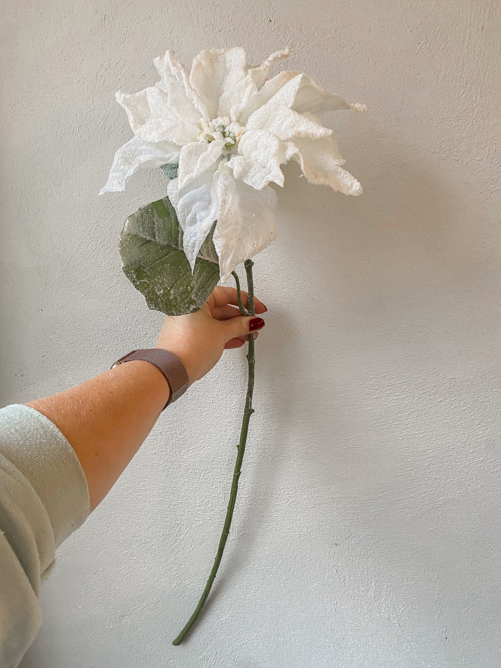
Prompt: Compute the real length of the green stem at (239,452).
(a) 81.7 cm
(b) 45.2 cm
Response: b

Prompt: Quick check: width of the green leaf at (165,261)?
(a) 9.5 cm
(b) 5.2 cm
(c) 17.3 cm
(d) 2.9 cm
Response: a

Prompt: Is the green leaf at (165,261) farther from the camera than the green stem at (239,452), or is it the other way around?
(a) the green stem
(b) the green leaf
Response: a

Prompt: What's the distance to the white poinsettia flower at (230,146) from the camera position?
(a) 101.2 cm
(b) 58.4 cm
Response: b

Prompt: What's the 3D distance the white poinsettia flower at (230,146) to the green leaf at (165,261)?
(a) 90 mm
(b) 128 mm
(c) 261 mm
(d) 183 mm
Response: b

